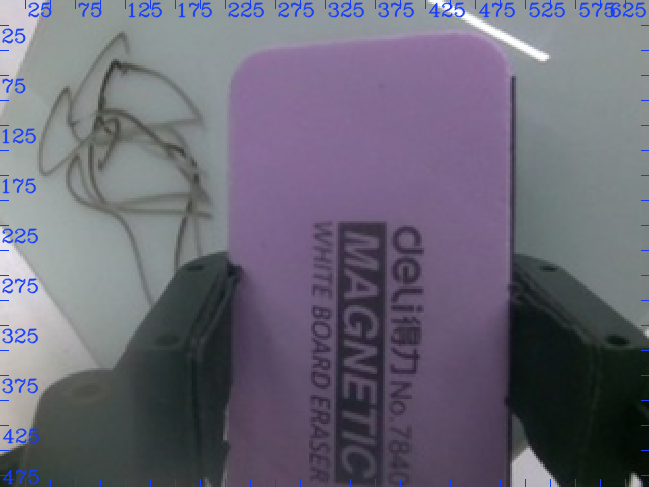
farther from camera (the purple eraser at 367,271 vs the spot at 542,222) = spot at 542,222
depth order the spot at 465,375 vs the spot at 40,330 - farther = spot at 40,330
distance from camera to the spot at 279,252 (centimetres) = 9
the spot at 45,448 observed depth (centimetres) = 5
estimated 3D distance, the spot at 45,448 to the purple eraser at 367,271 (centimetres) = 5
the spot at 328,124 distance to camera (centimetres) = 9
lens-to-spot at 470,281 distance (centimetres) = 8
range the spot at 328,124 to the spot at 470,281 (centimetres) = 3
